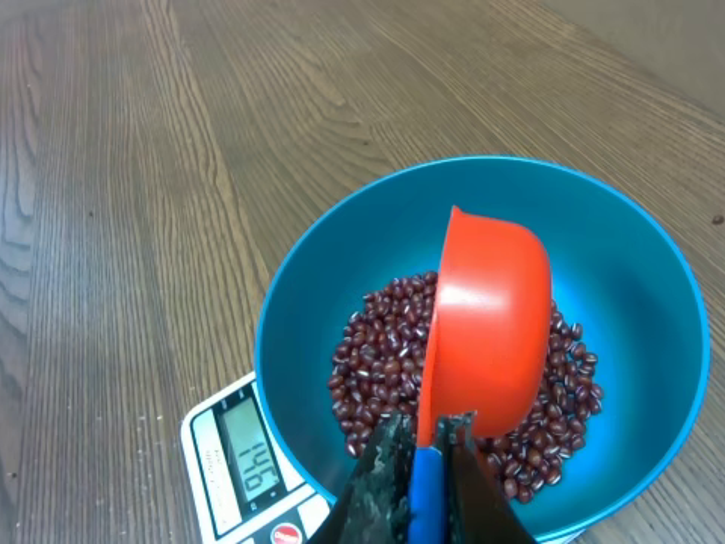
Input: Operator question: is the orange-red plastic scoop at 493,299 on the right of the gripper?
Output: Yes.
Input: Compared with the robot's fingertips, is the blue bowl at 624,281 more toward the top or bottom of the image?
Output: Top.
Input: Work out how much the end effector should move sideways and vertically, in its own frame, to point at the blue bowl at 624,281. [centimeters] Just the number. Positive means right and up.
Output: [+8.3, -2.5]
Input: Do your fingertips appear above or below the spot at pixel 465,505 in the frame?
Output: Above.
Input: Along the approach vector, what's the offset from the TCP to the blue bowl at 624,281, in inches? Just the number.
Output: 5.0
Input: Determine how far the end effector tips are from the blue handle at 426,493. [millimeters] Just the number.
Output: 25
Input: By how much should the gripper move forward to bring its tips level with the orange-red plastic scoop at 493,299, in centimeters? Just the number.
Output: 3.1
